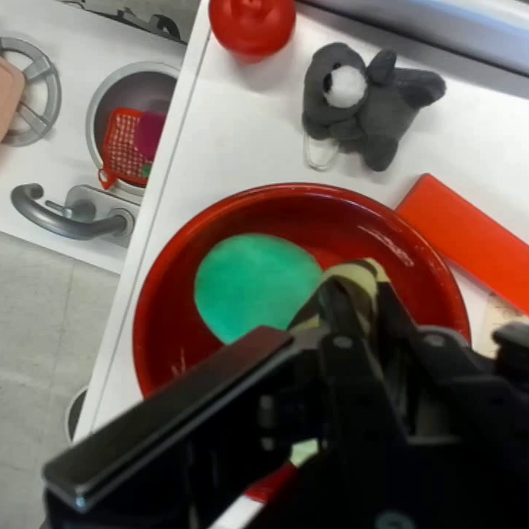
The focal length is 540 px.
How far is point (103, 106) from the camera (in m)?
0.679
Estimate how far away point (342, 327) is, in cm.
13.9
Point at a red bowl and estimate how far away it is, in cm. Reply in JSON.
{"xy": [325, 217], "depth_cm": 26.8}
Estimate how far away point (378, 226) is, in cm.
25.1
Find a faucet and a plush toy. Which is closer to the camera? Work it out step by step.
Faucet: at (70, 222), depth: about 55.2 cm
Plush toy: at (364, 100), depth: about 25.3 cm
Comparison: 25.3 < 55.2
Closer: plush toy
